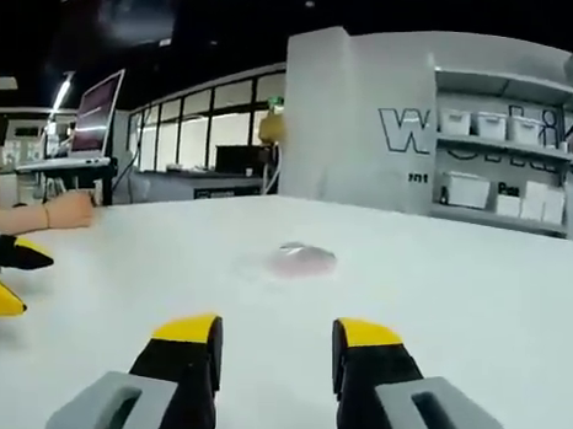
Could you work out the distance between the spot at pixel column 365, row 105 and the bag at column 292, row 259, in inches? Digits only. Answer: 104.6
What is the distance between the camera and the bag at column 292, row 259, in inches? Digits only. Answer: 13.1
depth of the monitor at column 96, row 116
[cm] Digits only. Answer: 55.9
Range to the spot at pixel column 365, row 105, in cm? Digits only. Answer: 253.0
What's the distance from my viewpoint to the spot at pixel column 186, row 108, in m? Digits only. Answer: 4.588
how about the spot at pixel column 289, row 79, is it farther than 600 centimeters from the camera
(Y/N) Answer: N
